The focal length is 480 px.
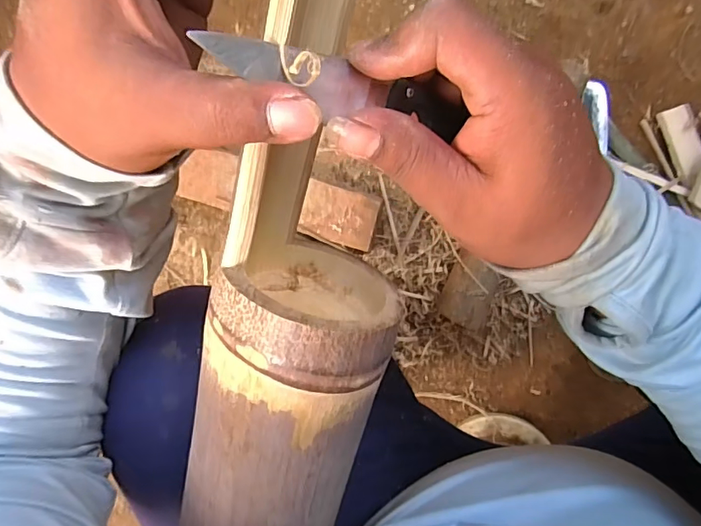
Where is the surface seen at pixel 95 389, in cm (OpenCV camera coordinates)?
(-13.6, 6.8, 28.3)

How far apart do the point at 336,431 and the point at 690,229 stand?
0.607ft

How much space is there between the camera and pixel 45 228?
0.212 m

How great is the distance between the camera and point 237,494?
0.737 feet

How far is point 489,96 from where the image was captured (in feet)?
0.538

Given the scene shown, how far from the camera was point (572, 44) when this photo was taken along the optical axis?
0.732m

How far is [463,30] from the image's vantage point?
0.509ft

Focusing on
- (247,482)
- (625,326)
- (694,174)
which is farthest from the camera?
(694,174)

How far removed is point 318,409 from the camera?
202mm

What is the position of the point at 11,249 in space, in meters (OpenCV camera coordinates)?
(-0.131, -0.005, 0.209)

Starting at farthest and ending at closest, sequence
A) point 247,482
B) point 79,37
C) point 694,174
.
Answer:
point 694,174
point 247,482
point 79,37

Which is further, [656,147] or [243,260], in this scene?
[656,147]

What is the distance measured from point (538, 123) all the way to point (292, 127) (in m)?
0.085

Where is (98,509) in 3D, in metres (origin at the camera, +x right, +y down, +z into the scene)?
(-0.135, 0.134, 0.284)

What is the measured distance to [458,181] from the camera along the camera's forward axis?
18.4cm

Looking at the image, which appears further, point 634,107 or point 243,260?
point 634,107

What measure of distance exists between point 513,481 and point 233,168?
621 millimetres

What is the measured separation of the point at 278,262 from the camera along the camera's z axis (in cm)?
24.4

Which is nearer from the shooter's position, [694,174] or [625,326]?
[625,326]

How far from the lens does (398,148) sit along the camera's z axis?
181 millimetres

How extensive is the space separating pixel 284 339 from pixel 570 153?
12.8cm

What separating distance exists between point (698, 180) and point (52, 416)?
84.8cm

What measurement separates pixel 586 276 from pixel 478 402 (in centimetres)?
61.7
